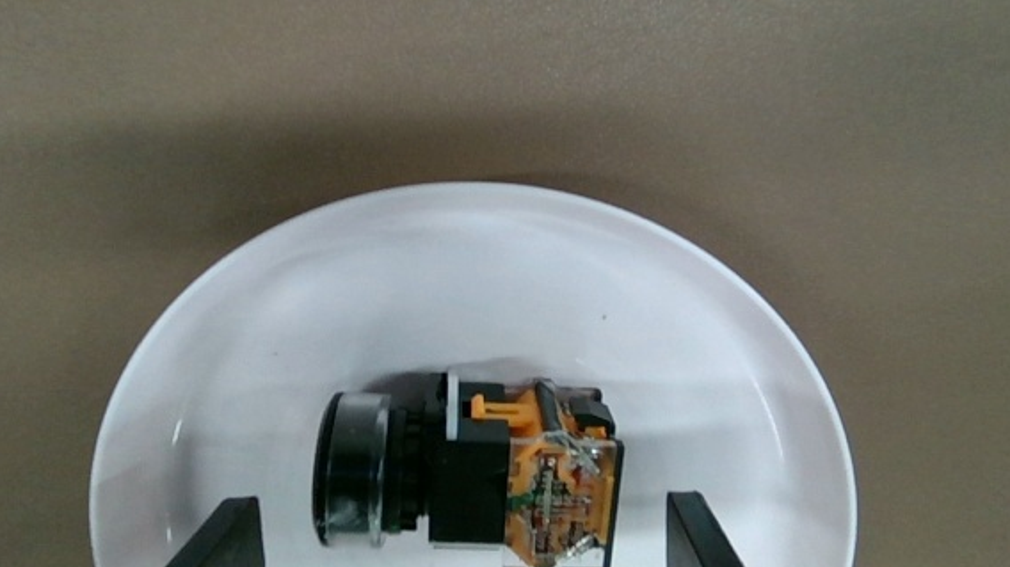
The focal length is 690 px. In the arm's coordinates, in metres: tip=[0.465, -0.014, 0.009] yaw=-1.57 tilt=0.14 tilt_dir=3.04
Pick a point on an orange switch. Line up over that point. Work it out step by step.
Orange switch: at (470, 470)
Spot straight below the gripper: (463, 507)
Gap right in the picture ≈ 0.003 m
Gap up in the picture ≈ 0.018 m
Picture right, in the arm's axes = (cos(yaw), sin(yaw)) = (cos(-1.57), sin(-1.57)) = (0.001, -1.000)
Picture up, in the arm's axes = (-sin(yaw), cos(yaw)) = (1.000, 0.001)
Move = gap right × picture right + gap up × picture up = 0.003 × (0.001, -1.000) + 0.018 × (1.000, 0.001) = (0.018, -0.003) m
Target = tip + move = (0.465, -0.014) + (0.018, -0.003) = (0.483, -0.017) m
Length of the move = √(0.018² + (-0.003)²) = 0.018 m
Lined up before moving (within 0.02 m)? 0.018 < 0.02, so yes
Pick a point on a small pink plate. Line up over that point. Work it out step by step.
Small pink plate: at (470, 263)
Spot straight below the gripper: (463, 507)
Gap right in the picture ≈ 0.002 m
Gap up in the picture ≈ 0.057 m
Picture right, in the arm's axes = (cos(yaw), sin(yaw)) = (cos(-1.57), sin(-1.57)) = (0.001, -1.000)
Picture up, in the arm's axes = (-sin(yaw), cos(yaw)) = (1.000, 0.001)
Move = gap right × picture right + gap up × picture up = 0.002 × (0.001, -1.000) + 0.057 × (1.000, 0.001) = (0.057, -0.002) m
Target = tip + move = (0.465, -0.014) + (0.057, -0.002) = (0.522, -0.016) m
Length of the move = √(0.057² + (-0.002)²) = 0.057 m
Lined up before moving (within 0.02 m)? 0.057 ≥ 0.02, so no
